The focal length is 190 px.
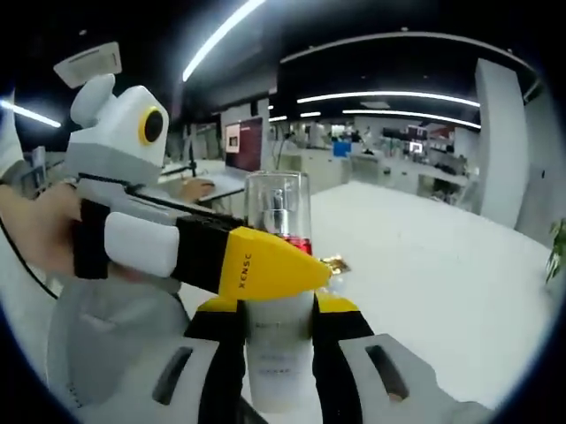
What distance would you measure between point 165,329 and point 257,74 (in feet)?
2.37

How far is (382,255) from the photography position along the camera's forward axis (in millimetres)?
439

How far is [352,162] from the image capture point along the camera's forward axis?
6.581ft

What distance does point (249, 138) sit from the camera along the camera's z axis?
2.308 feet

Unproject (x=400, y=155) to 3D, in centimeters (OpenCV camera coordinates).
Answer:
(323.1, -155.6, 411.1)

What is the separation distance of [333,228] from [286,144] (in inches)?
139.21

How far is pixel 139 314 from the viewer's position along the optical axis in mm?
259

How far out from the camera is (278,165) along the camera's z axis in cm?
366.4

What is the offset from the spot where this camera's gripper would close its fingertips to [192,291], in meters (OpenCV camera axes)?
(-0.201, 0.117, 0.225)

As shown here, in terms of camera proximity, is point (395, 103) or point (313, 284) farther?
point (395, 103)

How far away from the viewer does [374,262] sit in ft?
1.37

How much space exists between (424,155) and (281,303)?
5332mm

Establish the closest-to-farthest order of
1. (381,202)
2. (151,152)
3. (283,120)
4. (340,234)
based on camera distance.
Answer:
(151,152)
(340,234)
(381,202)
(283,120)

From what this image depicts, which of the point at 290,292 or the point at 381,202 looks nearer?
the point at 290,292

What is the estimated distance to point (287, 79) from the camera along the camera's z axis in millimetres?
3855

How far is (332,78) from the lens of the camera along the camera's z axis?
138.76 inches

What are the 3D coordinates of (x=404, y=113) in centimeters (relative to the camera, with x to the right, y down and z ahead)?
(344.7, -274.8, 378.8)

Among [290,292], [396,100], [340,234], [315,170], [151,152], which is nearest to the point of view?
[290,292]

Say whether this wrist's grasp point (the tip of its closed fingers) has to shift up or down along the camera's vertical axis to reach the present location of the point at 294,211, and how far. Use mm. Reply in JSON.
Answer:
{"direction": "up", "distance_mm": 56}

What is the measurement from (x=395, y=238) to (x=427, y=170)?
240.5 centimetres

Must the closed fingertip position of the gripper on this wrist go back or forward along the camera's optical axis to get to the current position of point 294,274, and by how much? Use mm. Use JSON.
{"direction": "back", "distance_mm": 55}

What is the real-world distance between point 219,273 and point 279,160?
3.70m

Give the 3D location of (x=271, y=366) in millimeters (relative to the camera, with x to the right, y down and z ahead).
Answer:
(-5, 83, 77)

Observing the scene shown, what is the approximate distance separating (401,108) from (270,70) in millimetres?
5351

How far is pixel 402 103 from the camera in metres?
3.68

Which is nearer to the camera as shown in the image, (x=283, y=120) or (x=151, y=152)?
(x=151, y=152)

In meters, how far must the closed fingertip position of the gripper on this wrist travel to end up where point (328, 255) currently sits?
0.36
